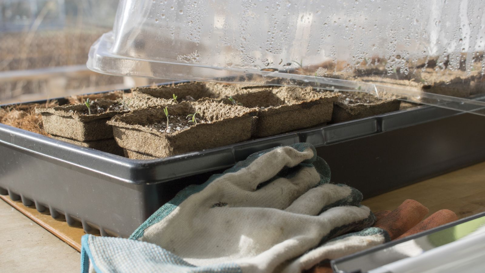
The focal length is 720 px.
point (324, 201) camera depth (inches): 19.2
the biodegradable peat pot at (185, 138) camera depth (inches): 19.6
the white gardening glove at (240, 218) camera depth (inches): 18.3
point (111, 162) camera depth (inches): 18.8
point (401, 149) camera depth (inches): 23.9
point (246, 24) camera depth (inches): 23.7
